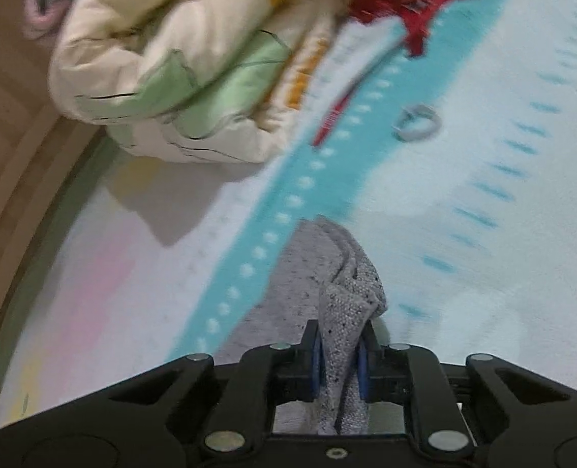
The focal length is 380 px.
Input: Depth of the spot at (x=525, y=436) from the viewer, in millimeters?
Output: 48 mm
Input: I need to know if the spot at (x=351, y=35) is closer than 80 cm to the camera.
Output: yes
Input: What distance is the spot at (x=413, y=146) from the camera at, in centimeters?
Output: 23.7 cm
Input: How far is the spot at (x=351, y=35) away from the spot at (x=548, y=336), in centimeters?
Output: 34.8 cm
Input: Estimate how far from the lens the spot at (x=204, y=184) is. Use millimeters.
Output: 382 mm
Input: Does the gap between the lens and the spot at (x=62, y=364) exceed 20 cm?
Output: yes
